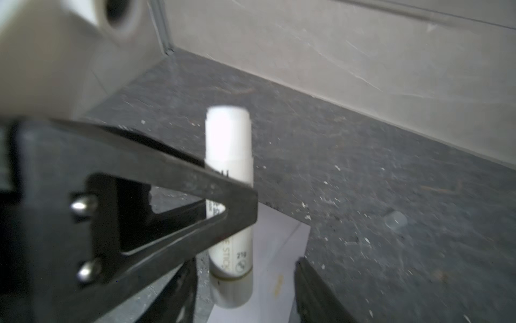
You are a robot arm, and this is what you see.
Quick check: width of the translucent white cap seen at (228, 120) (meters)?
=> 0.022
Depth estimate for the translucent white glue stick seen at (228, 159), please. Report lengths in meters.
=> 0.085
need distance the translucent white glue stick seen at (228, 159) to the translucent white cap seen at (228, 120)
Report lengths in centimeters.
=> 1.7
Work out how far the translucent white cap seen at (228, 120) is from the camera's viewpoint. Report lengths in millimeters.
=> 84
